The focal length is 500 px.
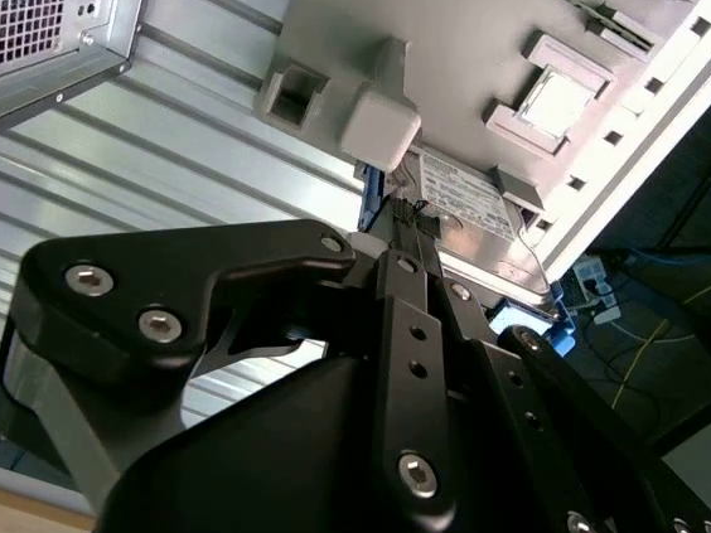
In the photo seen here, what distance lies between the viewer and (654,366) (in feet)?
4.85

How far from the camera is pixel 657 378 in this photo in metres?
1.50

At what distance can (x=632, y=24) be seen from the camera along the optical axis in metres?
0.28

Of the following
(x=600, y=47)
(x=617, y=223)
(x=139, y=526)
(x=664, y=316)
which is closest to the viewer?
(x=139, y=526)

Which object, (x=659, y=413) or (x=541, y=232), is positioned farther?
(x=659, y=413)

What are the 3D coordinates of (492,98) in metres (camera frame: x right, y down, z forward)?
(0.091, -0.111, 0.326)

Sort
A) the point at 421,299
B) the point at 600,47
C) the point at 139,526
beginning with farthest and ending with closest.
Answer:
the point at 600,47, the point at 421,299, the point at 139,526

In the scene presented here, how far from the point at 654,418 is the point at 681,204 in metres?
0.79

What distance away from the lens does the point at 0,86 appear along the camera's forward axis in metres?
0.24

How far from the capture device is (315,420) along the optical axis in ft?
0.24

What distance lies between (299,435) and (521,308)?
0.19m

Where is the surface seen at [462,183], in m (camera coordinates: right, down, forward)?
(0.067, -0.052, 0.310)

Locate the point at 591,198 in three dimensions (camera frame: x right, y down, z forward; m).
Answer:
(0.177, -0.051, 0.367)

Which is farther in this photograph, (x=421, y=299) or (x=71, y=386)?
(x=421, y=299)

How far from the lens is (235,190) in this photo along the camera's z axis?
0.39 metres

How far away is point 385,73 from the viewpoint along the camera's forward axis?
0.23 m

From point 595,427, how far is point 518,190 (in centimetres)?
25.9

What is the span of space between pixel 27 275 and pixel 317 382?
0.04m

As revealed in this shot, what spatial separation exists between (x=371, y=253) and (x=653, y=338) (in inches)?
61.15

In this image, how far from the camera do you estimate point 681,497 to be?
85 mm

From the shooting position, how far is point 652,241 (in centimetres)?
125.9

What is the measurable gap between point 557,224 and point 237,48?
0.27 metres

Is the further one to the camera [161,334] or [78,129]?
[78,129]
